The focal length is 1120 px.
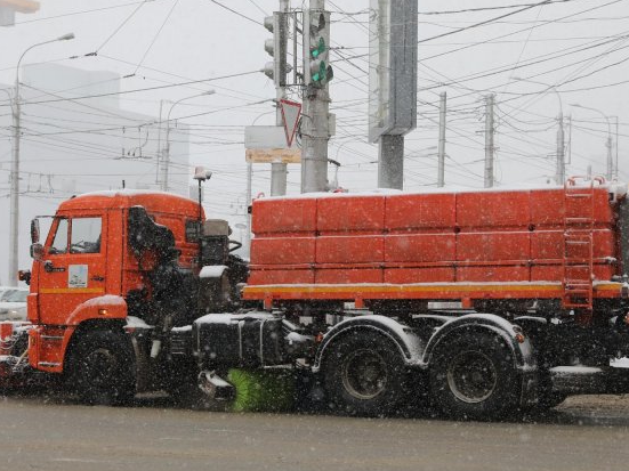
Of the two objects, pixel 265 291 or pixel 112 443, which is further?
pixel 265 291

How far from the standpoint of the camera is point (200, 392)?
15735 mm

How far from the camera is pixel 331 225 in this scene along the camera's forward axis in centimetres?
1347

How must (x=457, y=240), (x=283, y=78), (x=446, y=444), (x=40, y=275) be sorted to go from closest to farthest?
(x=446, y=444) < (x=457, y=240) < (x=40, y=275) < (x=283, y=78)

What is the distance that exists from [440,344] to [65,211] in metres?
5.49

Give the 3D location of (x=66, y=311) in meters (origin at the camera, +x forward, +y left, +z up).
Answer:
(14.88, 3.29, -1.02)

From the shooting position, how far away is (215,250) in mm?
15203

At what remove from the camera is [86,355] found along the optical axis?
14677 millimetres

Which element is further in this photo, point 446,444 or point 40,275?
point 40,275

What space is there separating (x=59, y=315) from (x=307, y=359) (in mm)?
3583

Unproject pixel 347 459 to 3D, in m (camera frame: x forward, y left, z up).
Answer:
(9.70, -0.29, -1.93)

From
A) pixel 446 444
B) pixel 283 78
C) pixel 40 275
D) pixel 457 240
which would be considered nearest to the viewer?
pixel 446 444

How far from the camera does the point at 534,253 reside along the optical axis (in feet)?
40.7

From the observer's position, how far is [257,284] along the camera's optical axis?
14.0 m

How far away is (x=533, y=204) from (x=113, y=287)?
18.3 feet

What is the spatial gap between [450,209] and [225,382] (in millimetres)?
3628

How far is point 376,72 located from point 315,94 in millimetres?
4976

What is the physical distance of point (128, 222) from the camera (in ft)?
47.9

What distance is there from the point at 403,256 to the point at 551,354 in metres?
2.01

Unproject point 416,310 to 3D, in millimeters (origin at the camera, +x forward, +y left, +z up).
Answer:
(13206, -1194, -885)

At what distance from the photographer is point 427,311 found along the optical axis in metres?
13.2

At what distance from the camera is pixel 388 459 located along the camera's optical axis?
31.8 ft

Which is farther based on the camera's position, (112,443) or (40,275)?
(40,275)
